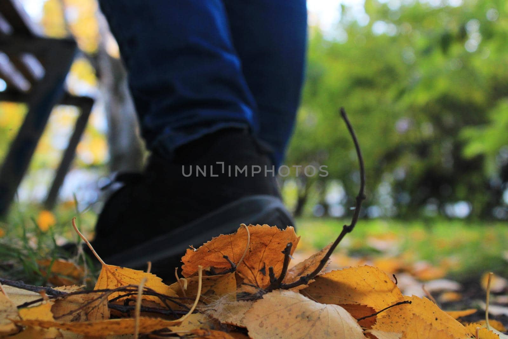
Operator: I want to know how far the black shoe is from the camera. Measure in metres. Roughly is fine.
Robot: 0.57
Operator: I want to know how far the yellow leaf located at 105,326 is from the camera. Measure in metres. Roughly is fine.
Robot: 0.30
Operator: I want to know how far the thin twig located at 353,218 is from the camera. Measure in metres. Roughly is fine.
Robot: 0.33
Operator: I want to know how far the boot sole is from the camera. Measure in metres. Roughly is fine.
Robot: 0.53
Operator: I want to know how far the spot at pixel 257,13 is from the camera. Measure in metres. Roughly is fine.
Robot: 0.73
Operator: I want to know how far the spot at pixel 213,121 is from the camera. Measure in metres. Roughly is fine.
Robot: 0.57
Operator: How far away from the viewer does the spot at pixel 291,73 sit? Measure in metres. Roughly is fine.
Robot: 0.77
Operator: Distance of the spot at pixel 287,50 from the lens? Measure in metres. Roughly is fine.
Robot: 0.75
